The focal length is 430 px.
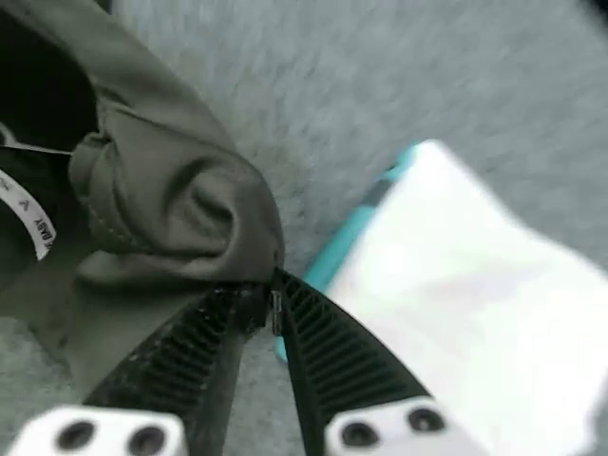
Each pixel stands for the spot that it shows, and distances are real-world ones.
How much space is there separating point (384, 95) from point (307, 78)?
0.168ft

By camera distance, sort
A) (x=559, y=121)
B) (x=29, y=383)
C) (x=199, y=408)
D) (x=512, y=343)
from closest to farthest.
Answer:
(x=199, y=408) → (x=29, y=383) → (x=512, y=343) → (x=559, y=121)

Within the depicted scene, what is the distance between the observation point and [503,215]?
0.816ft

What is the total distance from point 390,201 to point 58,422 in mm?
193

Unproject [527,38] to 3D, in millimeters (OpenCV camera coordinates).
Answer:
(163, -131, 308)

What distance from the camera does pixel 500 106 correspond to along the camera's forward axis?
0.973 ft

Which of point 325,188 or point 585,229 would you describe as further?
point 585,229

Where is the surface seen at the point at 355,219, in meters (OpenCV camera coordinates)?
(0.033, -0.001, 0.249)

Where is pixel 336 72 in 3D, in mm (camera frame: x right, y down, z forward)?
(23, -91, 263)

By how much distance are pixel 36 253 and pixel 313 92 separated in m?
0.169

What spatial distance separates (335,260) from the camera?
9.40 inches

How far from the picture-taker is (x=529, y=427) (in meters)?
0.233

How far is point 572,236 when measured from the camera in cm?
30.7

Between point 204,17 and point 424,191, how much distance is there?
6.15 inches

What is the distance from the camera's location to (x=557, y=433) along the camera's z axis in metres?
0.236

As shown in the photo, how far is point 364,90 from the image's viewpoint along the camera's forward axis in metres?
0.268

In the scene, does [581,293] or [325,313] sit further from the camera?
[581,293]

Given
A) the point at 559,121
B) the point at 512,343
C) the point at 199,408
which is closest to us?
the point at 199,408

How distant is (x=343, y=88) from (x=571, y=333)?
19.4cm

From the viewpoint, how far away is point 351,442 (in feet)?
0.245

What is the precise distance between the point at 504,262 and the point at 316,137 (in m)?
0.129

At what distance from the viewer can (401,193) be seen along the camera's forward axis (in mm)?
237

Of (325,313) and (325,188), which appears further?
(325,188)
